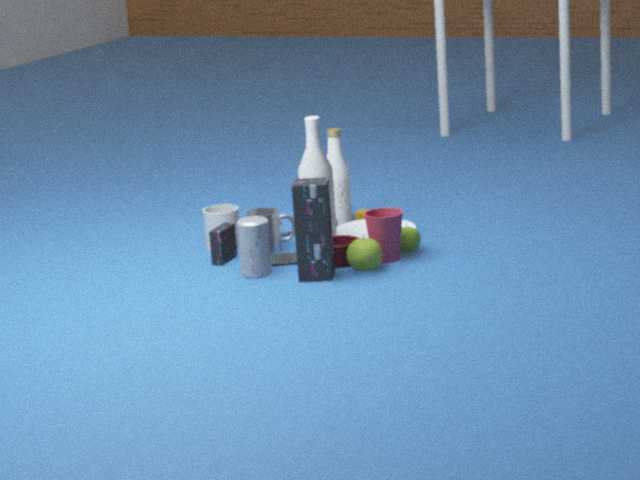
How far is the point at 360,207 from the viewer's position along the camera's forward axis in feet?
12.052

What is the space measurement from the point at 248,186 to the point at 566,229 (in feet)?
3.216

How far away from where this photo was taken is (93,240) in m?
3.543

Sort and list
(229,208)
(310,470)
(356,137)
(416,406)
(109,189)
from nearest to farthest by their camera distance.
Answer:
(310,470) → (416,406) → (229,208) → (109,189) → (356,137)

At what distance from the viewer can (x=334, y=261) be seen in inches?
125.16

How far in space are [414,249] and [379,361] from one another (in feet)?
2.217

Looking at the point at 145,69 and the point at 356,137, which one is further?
the point at 145,69

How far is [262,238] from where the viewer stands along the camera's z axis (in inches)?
123.17

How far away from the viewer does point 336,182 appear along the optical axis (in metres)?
3.469

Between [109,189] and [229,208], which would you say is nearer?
[229,208]

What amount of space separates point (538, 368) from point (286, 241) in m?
0.959

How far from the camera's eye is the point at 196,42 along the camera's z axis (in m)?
6.816

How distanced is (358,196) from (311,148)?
1.799 ft

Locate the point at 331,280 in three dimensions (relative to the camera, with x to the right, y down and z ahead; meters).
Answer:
(0.024, 0.085, 3.092)

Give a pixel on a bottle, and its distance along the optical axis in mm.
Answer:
(339, 177), 3466 mm

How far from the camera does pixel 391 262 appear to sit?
3.191 m

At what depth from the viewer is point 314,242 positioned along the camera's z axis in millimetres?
3072

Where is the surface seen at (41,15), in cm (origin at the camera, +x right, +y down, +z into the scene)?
(-124.4, -100.2, 661.6)
